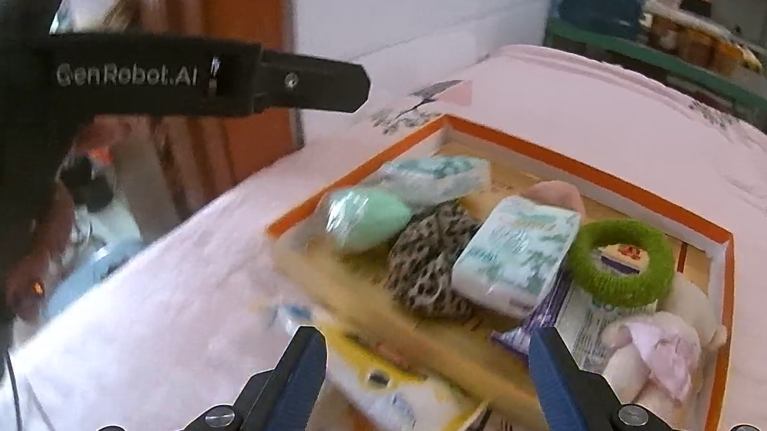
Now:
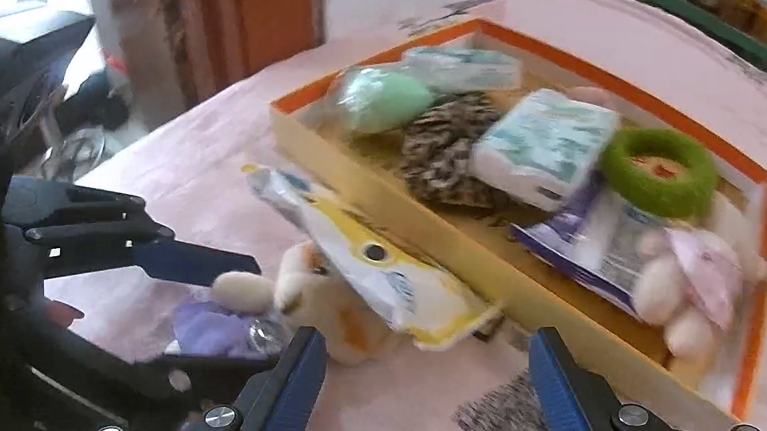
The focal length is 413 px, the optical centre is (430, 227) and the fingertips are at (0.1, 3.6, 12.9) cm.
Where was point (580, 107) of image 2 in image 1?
[545, 214]
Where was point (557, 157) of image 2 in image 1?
[527, 272]
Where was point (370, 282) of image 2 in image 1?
[377, 409]
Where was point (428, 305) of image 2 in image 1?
[426, 416]
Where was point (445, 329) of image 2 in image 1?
out of view
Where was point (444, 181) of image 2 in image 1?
[429, 296]
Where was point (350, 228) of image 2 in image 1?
[356, 358]
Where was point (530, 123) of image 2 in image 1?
[502, 238]
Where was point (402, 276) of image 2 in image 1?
[402, 397]
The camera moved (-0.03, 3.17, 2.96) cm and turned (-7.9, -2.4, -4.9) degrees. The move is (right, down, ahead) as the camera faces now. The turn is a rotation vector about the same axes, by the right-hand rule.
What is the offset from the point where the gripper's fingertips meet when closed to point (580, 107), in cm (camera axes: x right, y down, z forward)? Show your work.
Match in image 1: (545, 214)
Lens distortion: too large to triangulate
Depth by eye ≈ 21.5 cm
Right of the camera ≈ 8.4 cm
Down from the camera ≈ -6.7 cm
Offset = (right, down, depth) − fingertips = (8.4, -6.7, 21.5) − (0.1, 3.6, 12.9) = (8.3, -10.3, 8.6) cm
Between the fingers? no
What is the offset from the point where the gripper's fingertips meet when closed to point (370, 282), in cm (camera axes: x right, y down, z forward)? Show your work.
Match in image 1: (377, 409)
Lens distortion: too large to triangulate
Depth by eye ≈ 13.1 cm
Right of the camera = (x − centre x) × depth / focal length = (370 − 430) × 13.1 / 413 = -1.9 cm
Down from the camera = (y − centre y) × depth / focal length = (282 − 227) × 13.1 / 413 = 1.7 cm
Offset = (right, down, depth) − fingertips = (-1.9, 1.7, 13.1) − (0.1, 3.6, 12.9) = (-2.0, -1.9, 0.2) cm
Between the fingers? maybe
